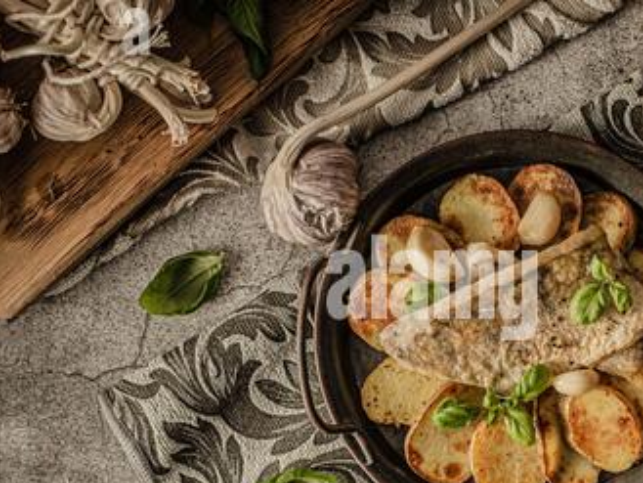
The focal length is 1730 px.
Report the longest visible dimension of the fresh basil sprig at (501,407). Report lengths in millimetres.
approximately 65 millimetres
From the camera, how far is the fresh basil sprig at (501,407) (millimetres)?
approximately 925 millimetres
